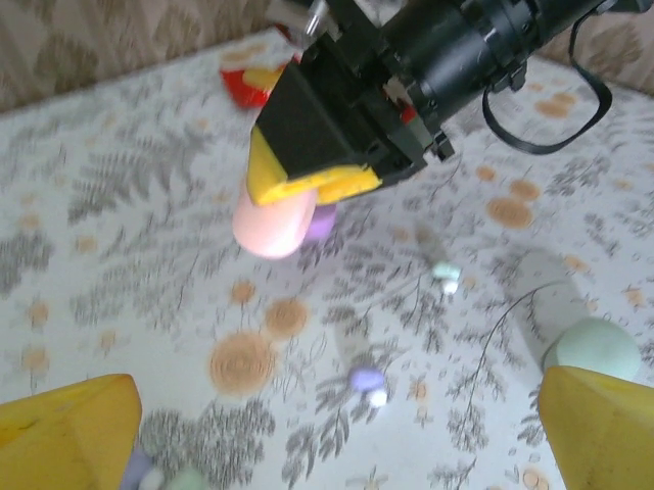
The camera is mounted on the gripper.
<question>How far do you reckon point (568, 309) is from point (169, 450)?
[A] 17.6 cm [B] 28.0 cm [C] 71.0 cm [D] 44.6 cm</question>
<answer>[B] 28.0 cm</answer>
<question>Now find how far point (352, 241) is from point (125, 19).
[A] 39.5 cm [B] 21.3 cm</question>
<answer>[A] 39.5 cm</answer>
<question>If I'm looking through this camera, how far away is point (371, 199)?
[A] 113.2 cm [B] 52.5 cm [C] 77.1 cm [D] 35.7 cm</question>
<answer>[D] 35.7 cm</answer>
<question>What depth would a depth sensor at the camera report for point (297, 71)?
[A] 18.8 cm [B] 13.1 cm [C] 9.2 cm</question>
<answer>[A] 18.8 cm</answer>
